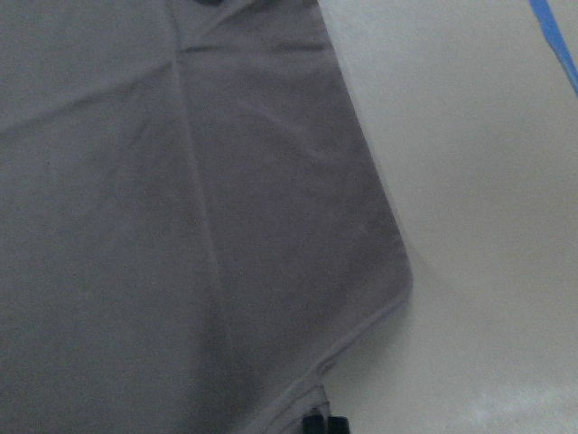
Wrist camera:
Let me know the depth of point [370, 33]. 28.4 cm
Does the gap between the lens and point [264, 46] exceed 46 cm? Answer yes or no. no
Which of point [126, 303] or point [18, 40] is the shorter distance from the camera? point [126, 303]
